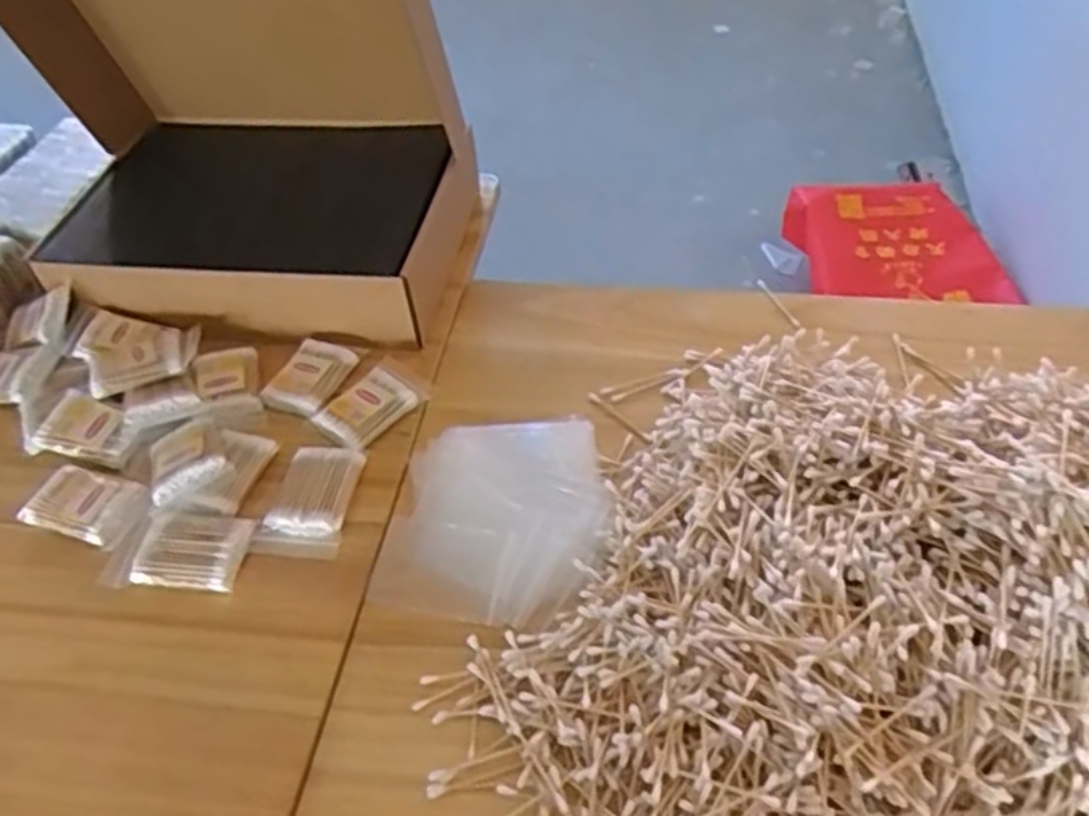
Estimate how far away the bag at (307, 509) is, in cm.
66.3
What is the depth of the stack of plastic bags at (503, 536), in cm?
64.4
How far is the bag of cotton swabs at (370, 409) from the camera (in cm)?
73.1
